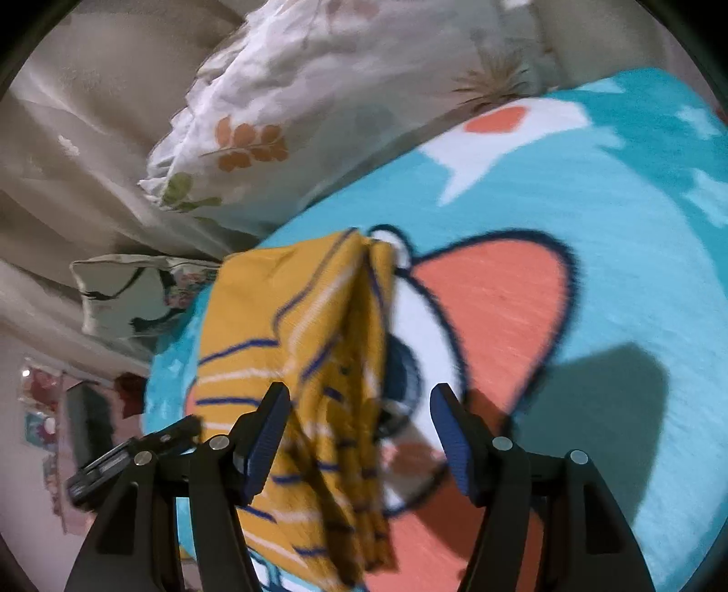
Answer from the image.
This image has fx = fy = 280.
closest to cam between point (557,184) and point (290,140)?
point (557,184)
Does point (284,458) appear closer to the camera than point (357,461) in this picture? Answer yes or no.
yes
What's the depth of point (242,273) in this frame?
0.277 meters
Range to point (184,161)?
0.226 meters
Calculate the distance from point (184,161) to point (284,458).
0.295 meters
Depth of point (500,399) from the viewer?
0.133 meters
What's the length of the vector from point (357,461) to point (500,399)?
0.091 meters
